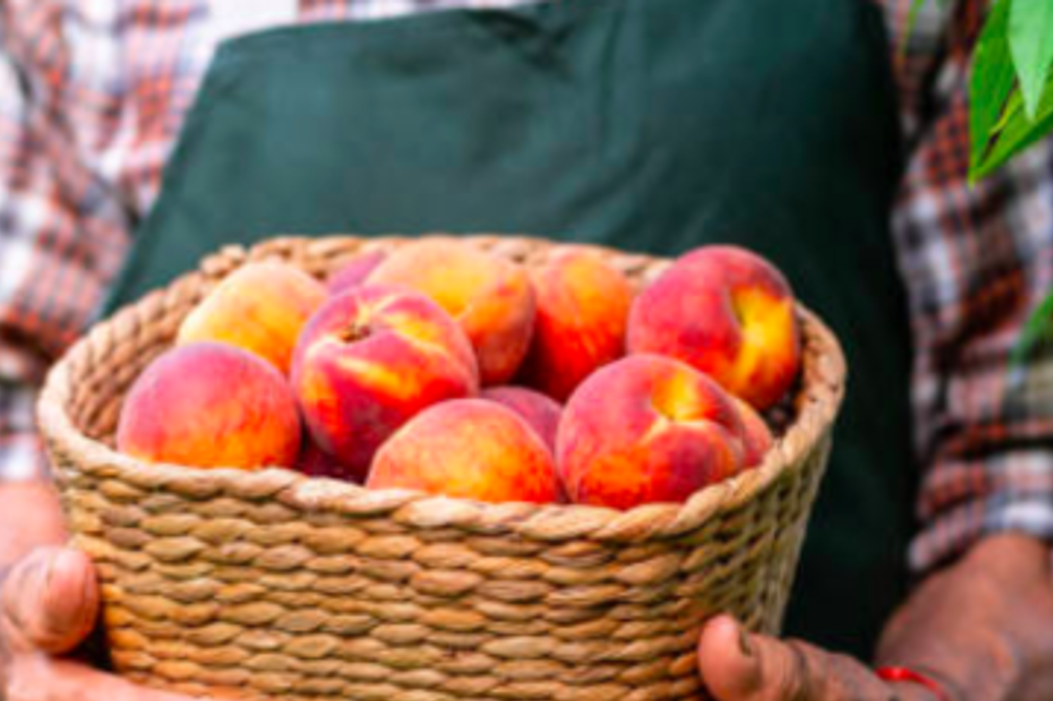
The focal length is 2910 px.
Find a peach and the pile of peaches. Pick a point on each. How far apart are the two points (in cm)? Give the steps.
Peach: at (376, 368), depth: about 105.0 cm
Pile of peaches: at (482, 376), depth: about 112.1 cm
Difference in the image plane: about 3.8 cm
Depth difference = 112.1 - 105.0 = 7.1 cm
Total distance = sqrt(difference in the image plane^2 + depth difference^2) = sqrt(3.8^2 + 7.1^2) = 8.1 cm
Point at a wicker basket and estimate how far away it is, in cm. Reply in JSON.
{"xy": [412, 591], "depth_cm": 100.5}
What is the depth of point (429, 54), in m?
1.255
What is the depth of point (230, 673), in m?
1.052
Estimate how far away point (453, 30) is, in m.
1.252
